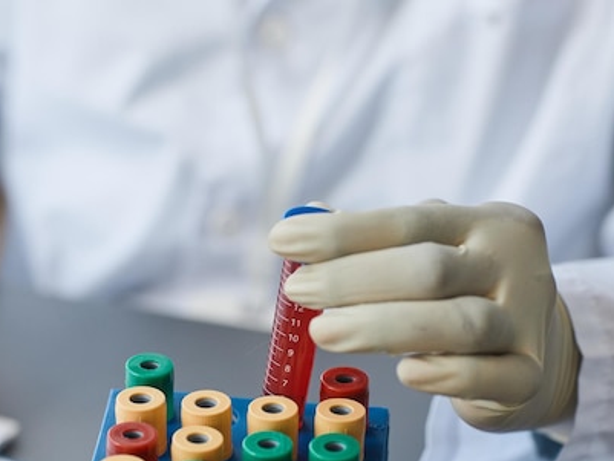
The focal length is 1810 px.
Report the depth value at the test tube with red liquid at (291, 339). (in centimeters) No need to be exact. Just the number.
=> 61
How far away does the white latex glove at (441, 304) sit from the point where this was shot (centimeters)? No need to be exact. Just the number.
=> 60
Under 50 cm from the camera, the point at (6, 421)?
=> no
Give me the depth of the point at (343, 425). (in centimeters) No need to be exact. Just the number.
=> 59
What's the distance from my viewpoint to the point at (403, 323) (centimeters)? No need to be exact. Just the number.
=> 60
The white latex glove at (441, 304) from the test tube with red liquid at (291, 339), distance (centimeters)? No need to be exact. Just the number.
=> 5
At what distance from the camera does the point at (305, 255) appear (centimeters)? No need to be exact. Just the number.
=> 59
